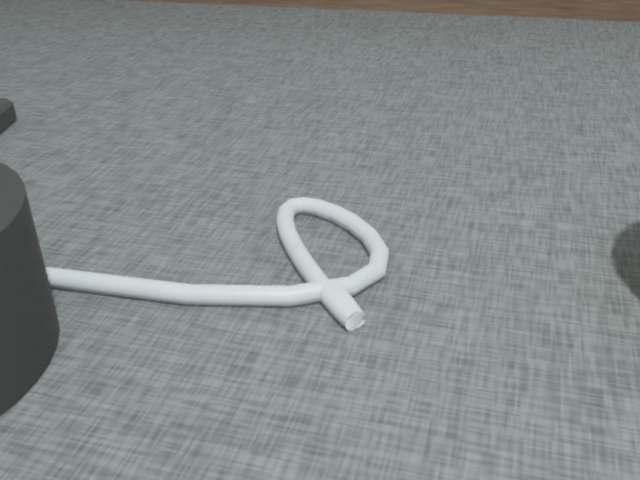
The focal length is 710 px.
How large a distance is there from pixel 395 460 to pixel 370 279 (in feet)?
0.248

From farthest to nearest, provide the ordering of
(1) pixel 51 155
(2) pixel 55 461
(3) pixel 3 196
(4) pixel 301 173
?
(1) pixel 51 155 > (4) pixel 301 173 > (3) pixel 3 196 > (2) pixel 55 461

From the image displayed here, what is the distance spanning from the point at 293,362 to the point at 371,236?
2.68 inches

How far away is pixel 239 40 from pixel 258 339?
0.362 m

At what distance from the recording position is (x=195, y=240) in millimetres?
274

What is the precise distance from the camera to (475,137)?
1.173ft

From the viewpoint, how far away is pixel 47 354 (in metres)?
0.210

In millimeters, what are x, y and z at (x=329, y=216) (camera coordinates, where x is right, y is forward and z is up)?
(4, 281, 9)

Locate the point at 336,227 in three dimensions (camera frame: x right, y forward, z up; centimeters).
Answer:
(0.6, 28.0, 0.5)

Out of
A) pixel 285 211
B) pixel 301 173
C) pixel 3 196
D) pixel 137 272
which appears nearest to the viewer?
pixel 3 196

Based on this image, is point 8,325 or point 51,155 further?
point 51,155

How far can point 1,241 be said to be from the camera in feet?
0.602

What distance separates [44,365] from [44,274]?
0.027 metres

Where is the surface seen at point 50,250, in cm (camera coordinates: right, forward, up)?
(-10.2, 26.9, -0.4)

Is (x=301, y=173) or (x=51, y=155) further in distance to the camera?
(x=51, y=155)

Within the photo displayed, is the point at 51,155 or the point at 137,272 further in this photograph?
the point at 51,155

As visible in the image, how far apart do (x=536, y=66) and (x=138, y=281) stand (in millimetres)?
324

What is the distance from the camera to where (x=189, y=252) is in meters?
0.266

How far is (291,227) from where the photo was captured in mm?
268

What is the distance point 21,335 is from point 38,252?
2.6 centimetres

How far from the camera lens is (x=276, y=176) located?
0.322 meters

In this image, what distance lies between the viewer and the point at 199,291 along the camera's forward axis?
0.233 meters

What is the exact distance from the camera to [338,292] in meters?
0.229
